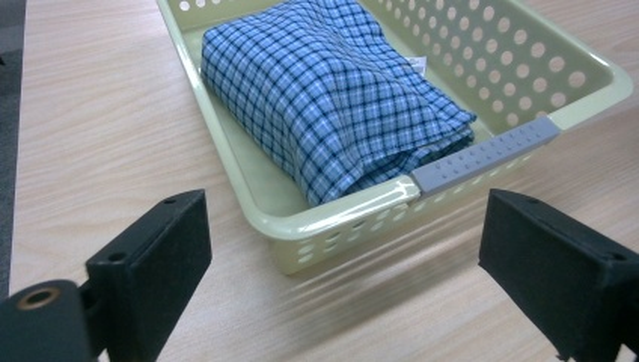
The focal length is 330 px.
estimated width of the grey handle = 1.2 cm
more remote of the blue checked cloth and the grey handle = the blue checked cloth
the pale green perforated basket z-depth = 22.0 cm
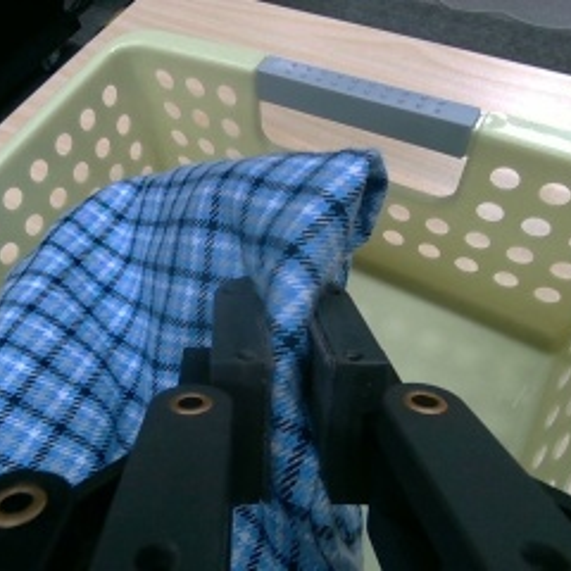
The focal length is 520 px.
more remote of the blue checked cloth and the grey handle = the grey handle
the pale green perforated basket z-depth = 18.7 cm
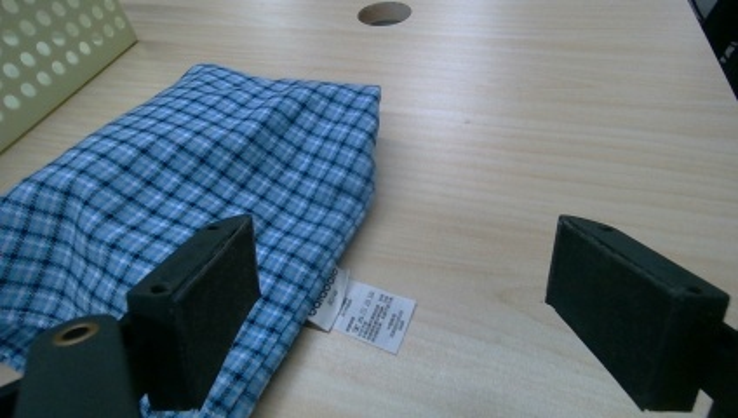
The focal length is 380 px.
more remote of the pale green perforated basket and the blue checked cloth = the pale green perforated basket
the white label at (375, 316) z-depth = 16.8 cm
